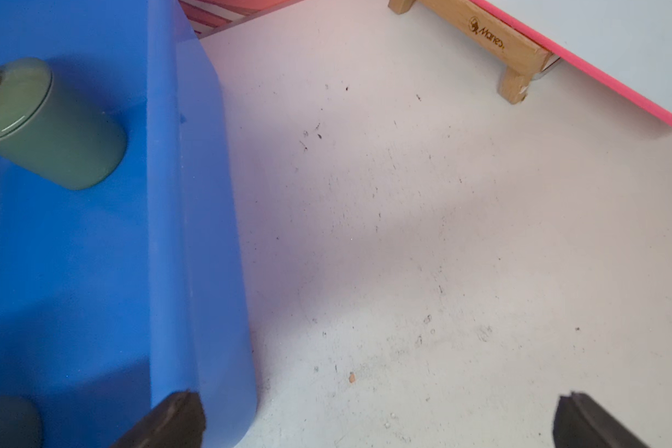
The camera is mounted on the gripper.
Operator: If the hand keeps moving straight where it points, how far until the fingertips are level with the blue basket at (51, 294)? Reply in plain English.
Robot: The forward distance from the fingertips along the approach axis to the blue basket at (51, 294) is 190 millimetres.
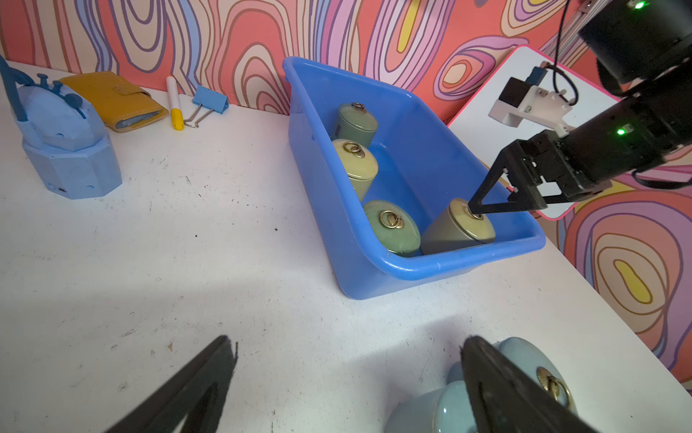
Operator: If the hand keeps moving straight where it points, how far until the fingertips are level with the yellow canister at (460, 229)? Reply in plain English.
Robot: The forward distance from the fingertips along the approach axis to the yellow canister at (460, 229) is 236 millimetres.
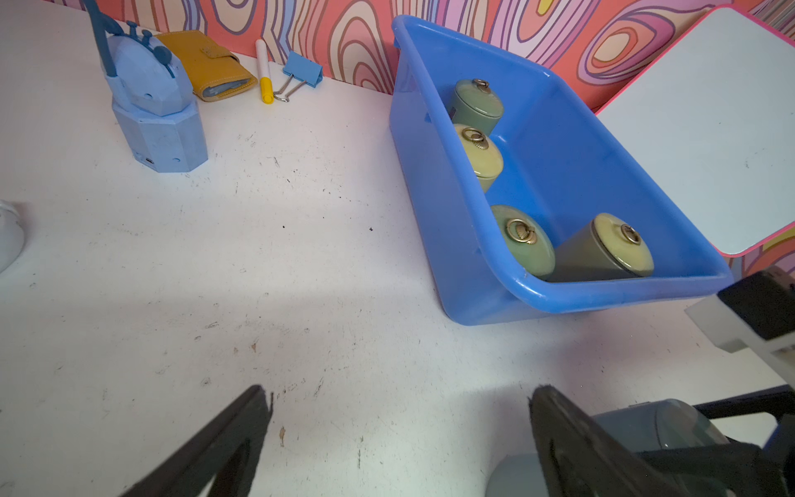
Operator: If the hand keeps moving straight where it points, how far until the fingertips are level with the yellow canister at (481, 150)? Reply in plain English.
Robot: The forward distance from the fingertips along the approach axis to the yellow canister at (481, 150) is 247 millimetres.
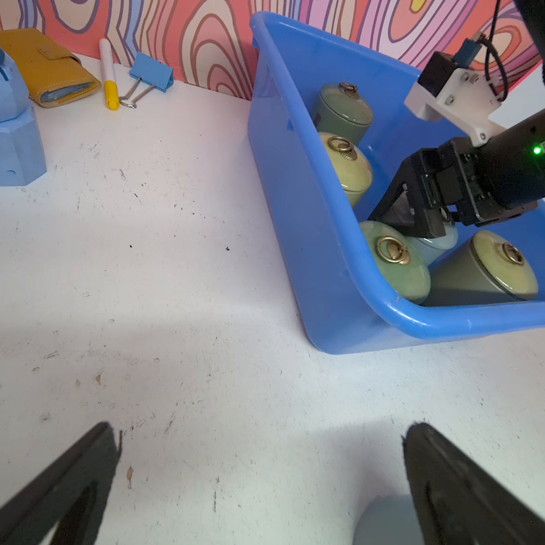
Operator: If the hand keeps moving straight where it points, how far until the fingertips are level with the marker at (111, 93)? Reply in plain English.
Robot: The forward distance from the fingertips along the approach axis to the marker at (111, 93) is 351 millimetres.
